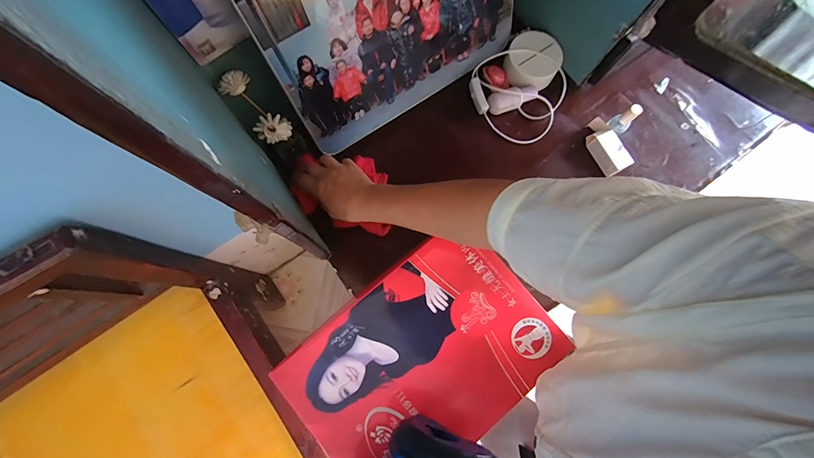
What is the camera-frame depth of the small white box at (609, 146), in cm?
60.3
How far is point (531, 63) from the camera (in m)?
0.62
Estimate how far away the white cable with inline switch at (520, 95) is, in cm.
61.8
